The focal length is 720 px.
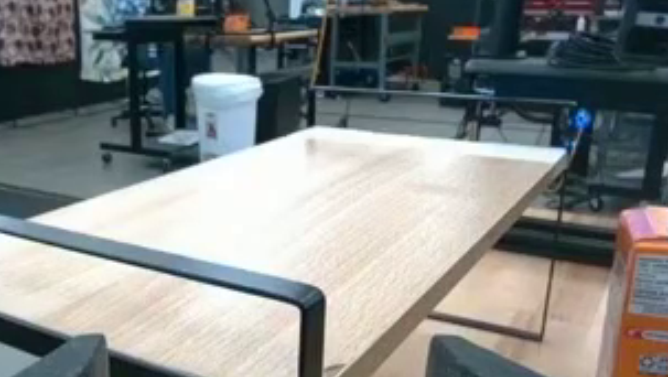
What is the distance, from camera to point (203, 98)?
428.3 cm

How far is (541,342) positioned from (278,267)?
0.339 m

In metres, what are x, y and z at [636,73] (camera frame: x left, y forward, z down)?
(-0.429, 1.141, -0.163)

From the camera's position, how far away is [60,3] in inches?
221.90

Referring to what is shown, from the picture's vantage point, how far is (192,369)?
0.665 ft

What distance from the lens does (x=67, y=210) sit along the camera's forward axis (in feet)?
1.152

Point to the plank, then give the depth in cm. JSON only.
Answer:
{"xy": [331, 214], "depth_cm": 36.3}

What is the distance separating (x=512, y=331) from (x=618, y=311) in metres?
0.153

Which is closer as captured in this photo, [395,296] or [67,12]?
[395,296]

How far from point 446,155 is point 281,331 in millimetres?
301

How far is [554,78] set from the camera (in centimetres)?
117.3

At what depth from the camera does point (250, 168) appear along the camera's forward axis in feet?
1.496

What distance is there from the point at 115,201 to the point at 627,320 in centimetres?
29.1

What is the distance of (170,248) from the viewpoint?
0.303 m

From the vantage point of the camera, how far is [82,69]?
5.867 metres

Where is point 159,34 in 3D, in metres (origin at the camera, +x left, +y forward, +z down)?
(1.084, 4.387, -0.958)

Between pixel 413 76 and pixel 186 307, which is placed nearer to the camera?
pixel 186 307

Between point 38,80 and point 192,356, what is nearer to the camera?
point 192,356
